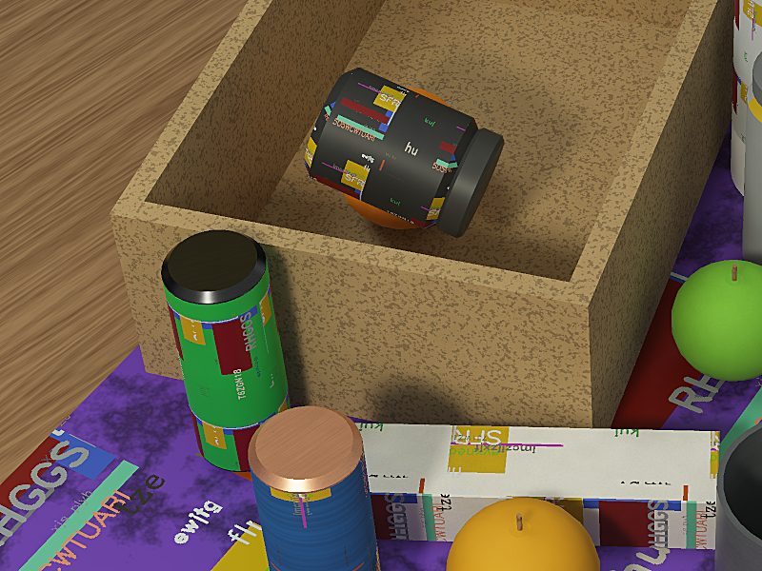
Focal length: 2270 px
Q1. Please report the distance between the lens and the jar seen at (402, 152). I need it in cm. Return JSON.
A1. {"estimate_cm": 120.3}

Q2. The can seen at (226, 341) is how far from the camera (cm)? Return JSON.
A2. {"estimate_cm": 113.2}

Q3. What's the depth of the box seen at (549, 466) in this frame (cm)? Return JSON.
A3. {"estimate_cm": 114.1}

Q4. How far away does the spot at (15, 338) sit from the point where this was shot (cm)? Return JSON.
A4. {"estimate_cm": 129.6}

